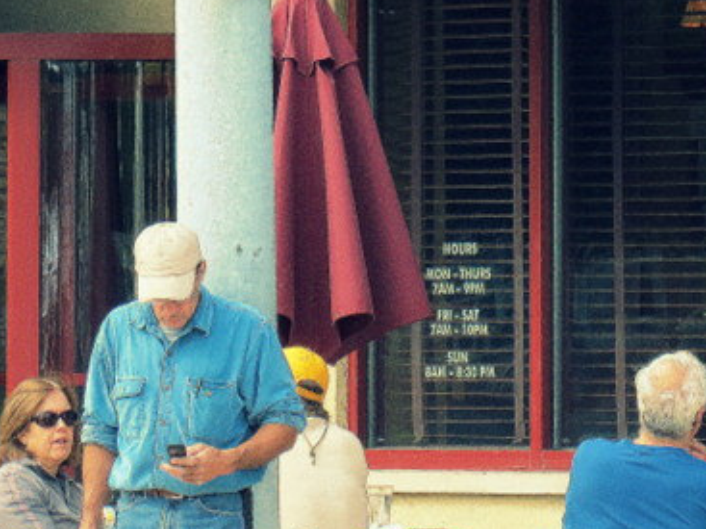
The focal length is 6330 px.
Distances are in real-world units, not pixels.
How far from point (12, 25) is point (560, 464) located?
2.65 meters

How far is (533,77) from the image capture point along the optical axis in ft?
72.7

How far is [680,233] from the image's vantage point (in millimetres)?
21913

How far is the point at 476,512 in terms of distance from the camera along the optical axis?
22.0 m

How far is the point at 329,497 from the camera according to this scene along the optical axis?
19.4 meters

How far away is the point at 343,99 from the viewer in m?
19.7

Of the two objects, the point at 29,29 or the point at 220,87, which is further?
the point at 29,29

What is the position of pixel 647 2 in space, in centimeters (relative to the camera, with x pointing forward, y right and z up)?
(2194, 102, 91)

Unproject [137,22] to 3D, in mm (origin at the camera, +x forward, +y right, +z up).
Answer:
(22895, -779, 876)

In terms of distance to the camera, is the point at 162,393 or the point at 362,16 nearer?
the point at 162,393

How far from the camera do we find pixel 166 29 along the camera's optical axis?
22.9 meters

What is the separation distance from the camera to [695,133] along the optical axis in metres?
21.9

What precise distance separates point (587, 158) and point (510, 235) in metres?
0.43

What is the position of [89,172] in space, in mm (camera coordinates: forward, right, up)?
(22135, -922, 323)

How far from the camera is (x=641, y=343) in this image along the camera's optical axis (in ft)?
72.2

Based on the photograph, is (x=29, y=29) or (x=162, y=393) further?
(x=29, y=29)

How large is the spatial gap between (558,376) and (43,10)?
2385mm

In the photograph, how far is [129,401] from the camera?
1692 cm

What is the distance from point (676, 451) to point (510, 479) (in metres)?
3.62

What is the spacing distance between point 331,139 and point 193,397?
2.81m

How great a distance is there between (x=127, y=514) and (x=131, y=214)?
17.9 feet
